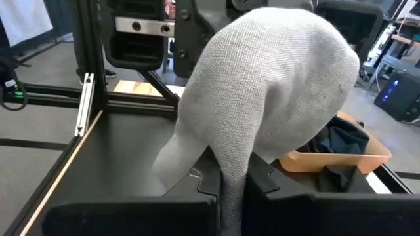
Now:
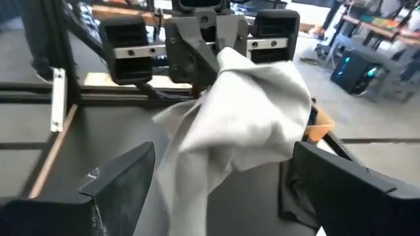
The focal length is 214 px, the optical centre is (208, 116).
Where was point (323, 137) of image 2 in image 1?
[375, 170]
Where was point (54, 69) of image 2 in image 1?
[86, 74]
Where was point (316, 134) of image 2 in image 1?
[366, 166]
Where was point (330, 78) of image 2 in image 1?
[374, 102]
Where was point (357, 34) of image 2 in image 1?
[409, 55]
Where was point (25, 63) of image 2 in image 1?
[72, 71]
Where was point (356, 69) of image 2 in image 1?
[407, 93]
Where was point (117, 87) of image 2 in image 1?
[144, 96]
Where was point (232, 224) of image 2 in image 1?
out of view
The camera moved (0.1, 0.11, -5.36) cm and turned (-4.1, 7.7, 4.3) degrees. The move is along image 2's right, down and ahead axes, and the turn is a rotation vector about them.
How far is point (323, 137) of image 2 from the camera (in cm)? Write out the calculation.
Same point in image 1: (375, 170)
Lens distortion: small
Without the rotation = (375, 170) rotated by (4.1, -7.7, -4.3) degrees = (334, 140)
Disparity in x = 334 - 323 = 11 px
Pixels from centre = 334 - 208 = 126 px
Depth = (focal length * move right - pixels from centre * move ahead) / disparity = (214 * 0.1 - 126 * (-5.36)) / 11 = (21.4 - (-675.36)) / 11 = 696.76 / 11 = 63.3 cm
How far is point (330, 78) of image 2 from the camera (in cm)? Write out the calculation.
Same point in image 1: (374, 102)
Lens distortion: small
Without the rotation = (374, 102) rotated by (4.1, -7.7, -4.3) degrees = (331, 78)
Disparity in x = 331 - 330 = 1 px, too small to triangulate
Depth by eye: about 338.8 cm
